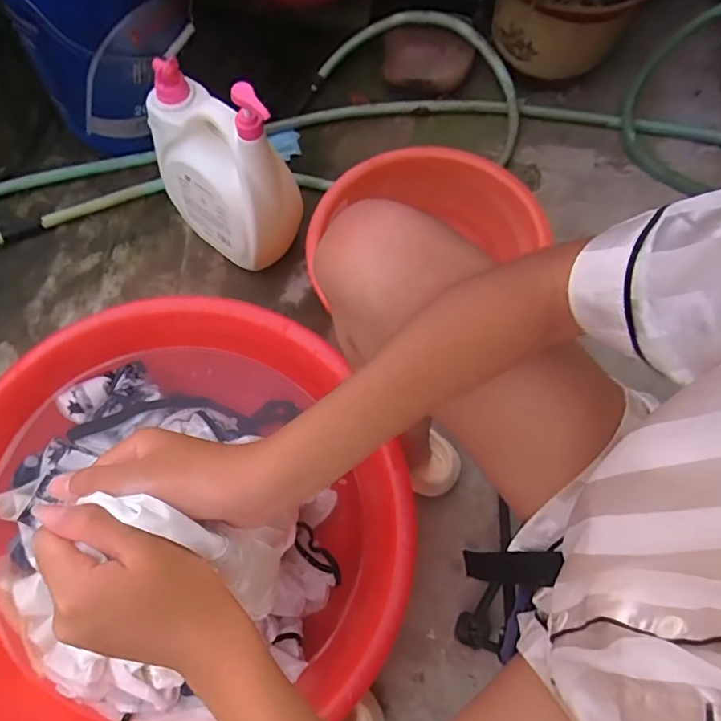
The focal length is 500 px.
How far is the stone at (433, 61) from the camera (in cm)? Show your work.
Opposite edges: (382, 60), (474, 60)
Physical size: about 17.7 cm
Apparent size = 474 - 382 = 92 px
Distance from the camera = focal length * physical size / apparent size = 500 * 17.7 / 92 = 96.2 cm
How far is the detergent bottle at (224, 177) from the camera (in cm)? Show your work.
Opposite edges: (173, 58), (259, 271)
Physical size: about 35.4 cm
Apparent size = sqrt((259 - 173)^2 + (271 - 58)^2) = 230 px
Distance from the camera = focal length * physical size / apparent size = 500 * 35.4 / 230 = 77.0 cm
